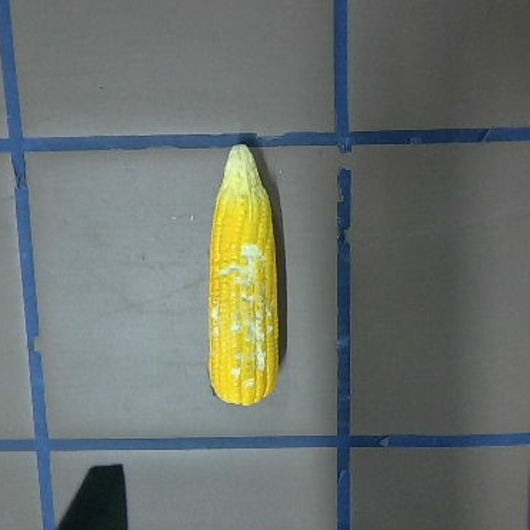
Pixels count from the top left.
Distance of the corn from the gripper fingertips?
about 30.0 centimeters
